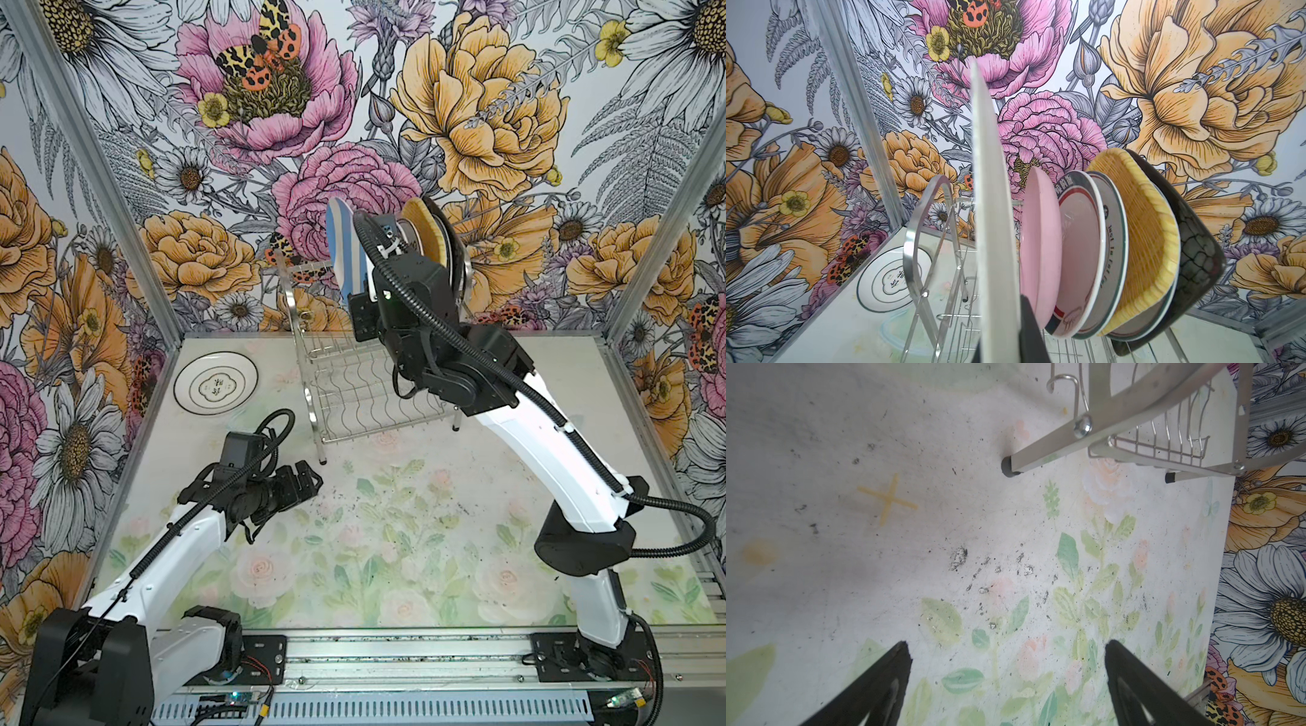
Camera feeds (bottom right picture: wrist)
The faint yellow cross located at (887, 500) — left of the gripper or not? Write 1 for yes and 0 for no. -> 1
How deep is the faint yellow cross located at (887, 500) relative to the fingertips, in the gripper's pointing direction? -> About 0.063 metres.
